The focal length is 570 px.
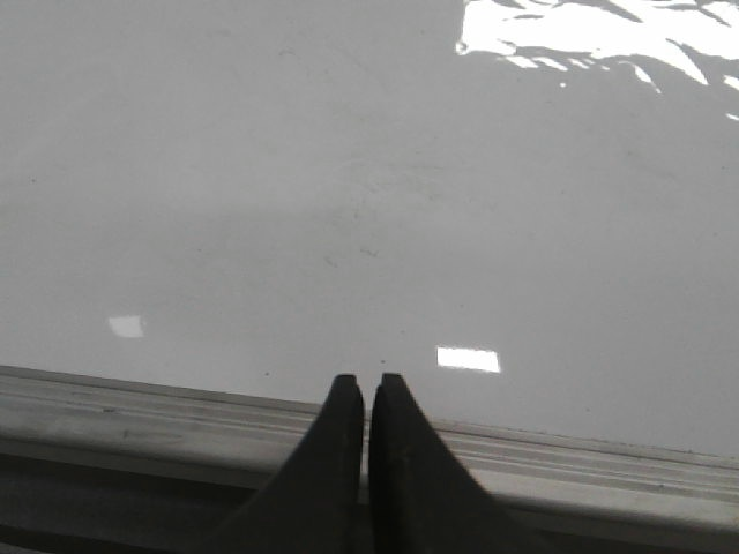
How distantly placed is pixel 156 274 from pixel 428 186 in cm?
8.7

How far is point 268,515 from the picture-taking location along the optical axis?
2.65 inches

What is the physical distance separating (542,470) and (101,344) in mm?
132

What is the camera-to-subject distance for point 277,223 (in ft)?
0.57

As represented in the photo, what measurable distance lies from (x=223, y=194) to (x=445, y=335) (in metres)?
0.08

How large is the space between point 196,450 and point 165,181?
81 mm

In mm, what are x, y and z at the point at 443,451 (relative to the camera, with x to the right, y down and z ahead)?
(11, 29, 85)

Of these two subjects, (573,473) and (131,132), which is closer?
(573,473)

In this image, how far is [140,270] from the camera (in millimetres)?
174

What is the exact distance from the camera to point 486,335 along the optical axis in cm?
16.7

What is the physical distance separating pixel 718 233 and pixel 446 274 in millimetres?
80

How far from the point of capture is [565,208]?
0.17 metres

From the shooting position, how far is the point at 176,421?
0.509ft

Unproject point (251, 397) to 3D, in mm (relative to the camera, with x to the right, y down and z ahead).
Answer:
(-34, 41, 165)

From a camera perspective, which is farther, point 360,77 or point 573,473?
point 360,77

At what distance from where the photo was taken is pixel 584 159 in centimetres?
17.3

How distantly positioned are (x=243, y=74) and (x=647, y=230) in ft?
0.43

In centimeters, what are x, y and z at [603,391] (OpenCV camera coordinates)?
(6.6, 3.9, 16.3)

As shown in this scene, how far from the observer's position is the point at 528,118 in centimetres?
17.5

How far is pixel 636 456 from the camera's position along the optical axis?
0.16m
